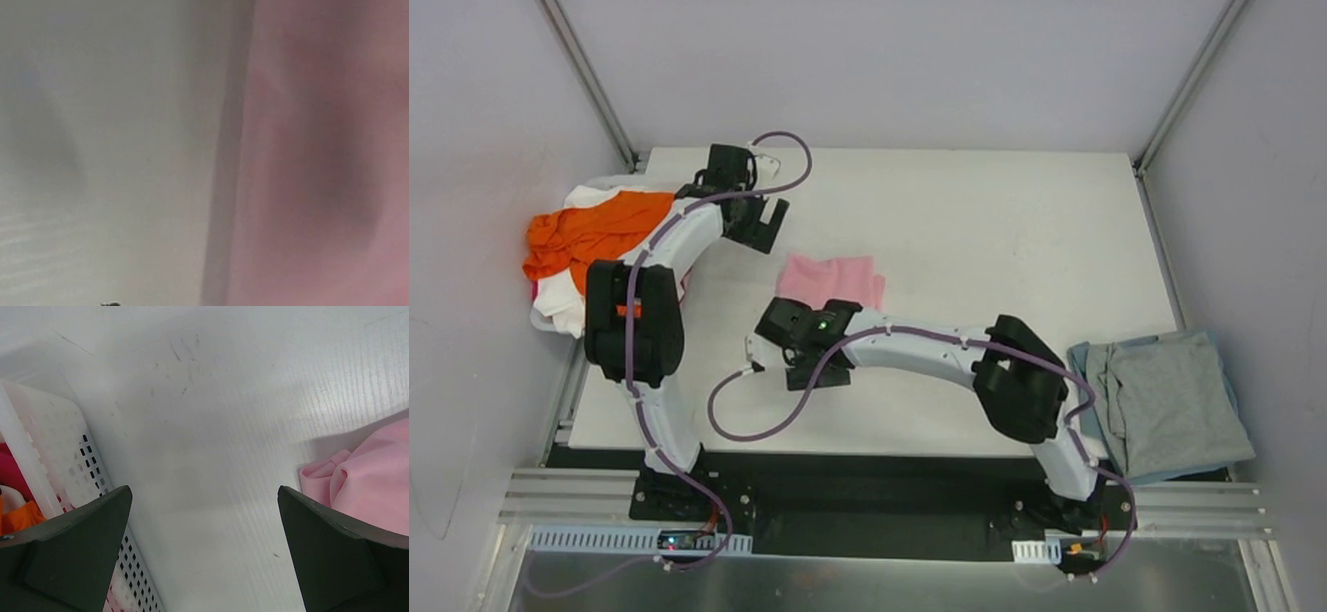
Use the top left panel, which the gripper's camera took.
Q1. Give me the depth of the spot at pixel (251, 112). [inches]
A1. It's roughly 6.6 in from the lens.

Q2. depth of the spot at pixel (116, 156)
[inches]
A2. Approximately 7.0 in.

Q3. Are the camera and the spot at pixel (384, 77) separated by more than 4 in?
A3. yes

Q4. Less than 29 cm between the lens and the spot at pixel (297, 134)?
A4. yes

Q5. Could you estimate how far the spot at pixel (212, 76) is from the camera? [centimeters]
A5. Somewhere near 17.6 cm.

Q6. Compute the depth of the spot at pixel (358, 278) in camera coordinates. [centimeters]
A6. It's roughly 18.8 cm from the lens.

